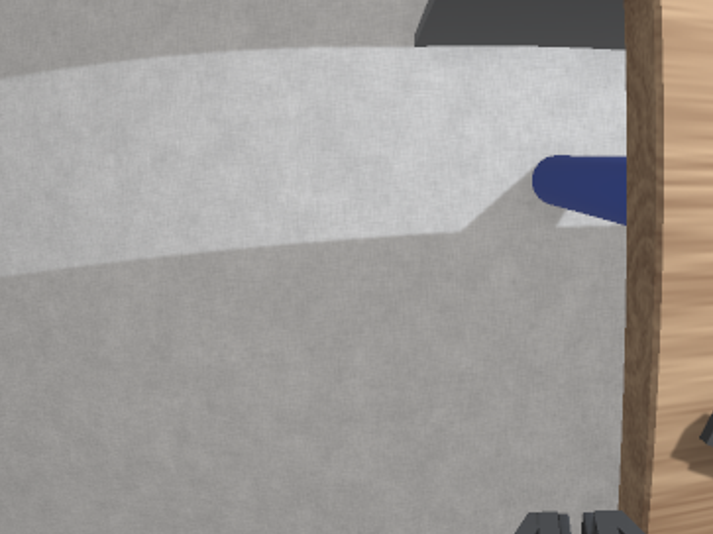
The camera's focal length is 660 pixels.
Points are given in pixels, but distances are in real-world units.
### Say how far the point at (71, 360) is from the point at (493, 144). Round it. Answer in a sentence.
The point at (71, 360) and the point at (493, 144) sit about 87 centimeters from each other.

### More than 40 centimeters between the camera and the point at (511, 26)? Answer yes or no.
yes

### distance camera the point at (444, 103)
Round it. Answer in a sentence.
In camera coordinates, the point at (444, 103) has a depth of 110 centimeters.

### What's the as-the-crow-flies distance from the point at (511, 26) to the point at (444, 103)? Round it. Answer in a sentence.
The direct distance between the point at (511, 26) and the point at (444, 103) works out to 22 centimeters.

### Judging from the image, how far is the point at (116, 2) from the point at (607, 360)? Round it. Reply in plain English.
Straight-line distance, the point at (116, 2) to the point at (607, 360): 113 centimeters.

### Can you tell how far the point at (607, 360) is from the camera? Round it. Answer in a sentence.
The depth of the point at (607, 360) is 117 centimeters.

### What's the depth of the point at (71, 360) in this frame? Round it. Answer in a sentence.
The camera depth at the point at (71, 360) is 119 centimeters.

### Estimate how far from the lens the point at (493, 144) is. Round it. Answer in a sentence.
From where the picture was taken, the point at (493, 144) is about 111 centimeters away.

